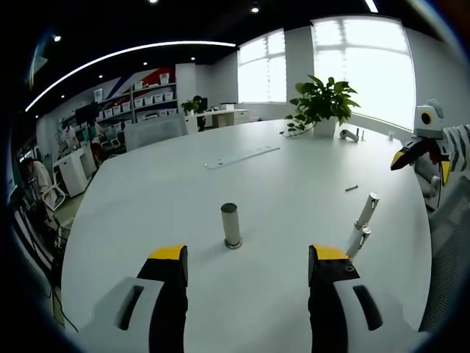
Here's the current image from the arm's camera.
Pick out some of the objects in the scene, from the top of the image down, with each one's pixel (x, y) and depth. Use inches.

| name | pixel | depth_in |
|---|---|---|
| white storage bin | [164, 78] | 143.0 |
| white storage bin | [158, 98] | 149.9 |
| white storage bin | [138, 103] | 137.1 |
| green potted plant | [320, 106] | 27.0 |
| green potted plant | [189, 107] | 111.1 |
| white desk | [224, 118] | 131.8 |
| gray office chair | [139, 134] | 30.8 |
| silver metal cylinder | [371, 204] | 7.0 |
| silver metal cylinder | [358, 237] | 5.5 |
| silver metal cylinder | [233, 239] | 7.6 |

